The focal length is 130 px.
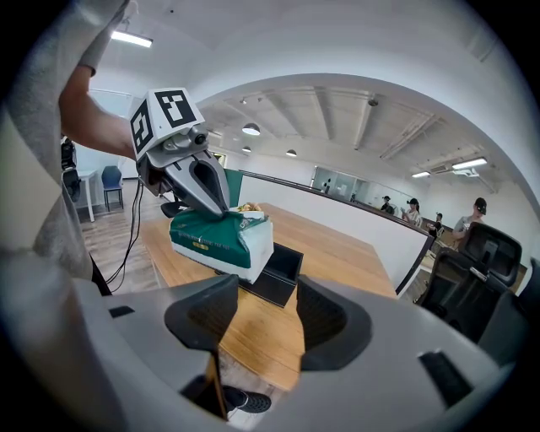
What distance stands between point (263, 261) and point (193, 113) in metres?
0.239

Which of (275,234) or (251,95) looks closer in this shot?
(275,234)

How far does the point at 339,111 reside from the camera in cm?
322.8

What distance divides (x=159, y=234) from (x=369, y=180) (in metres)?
6.598

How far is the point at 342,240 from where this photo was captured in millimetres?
787

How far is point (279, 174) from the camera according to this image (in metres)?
6.500

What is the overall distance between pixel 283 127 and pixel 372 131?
11.910 feet

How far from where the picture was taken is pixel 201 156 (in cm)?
17.7

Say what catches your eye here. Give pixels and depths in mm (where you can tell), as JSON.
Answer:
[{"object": "pack", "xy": [220, 240], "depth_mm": 147}, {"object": "open box", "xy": [283, 275]}]

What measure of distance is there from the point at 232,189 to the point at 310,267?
1.336 m

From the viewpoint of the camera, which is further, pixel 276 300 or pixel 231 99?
pixel 231 99

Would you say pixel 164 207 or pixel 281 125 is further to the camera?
pixel 281 125

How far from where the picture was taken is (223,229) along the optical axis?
0.160 meters

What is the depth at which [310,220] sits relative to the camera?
1072 mm

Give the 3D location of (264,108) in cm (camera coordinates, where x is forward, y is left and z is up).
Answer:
(388.0, 26.1, 384.3)

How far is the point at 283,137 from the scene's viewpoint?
237.44 inches

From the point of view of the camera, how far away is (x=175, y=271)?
0.903 ft

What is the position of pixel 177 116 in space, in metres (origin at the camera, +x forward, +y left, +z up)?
(0.116, 0.119, 0.123)
